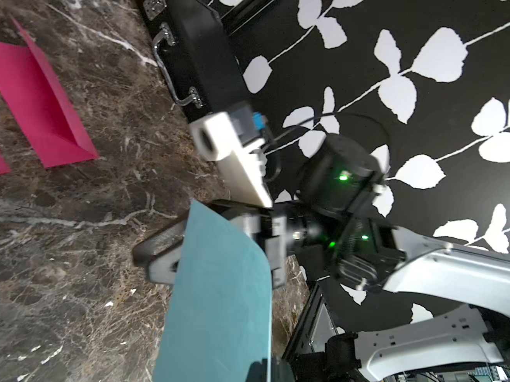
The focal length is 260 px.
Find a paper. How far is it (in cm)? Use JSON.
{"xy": [18, 66], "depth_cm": 25.5}
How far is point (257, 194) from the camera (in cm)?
21.6
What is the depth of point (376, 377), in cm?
40.6
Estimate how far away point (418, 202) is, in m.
0.661
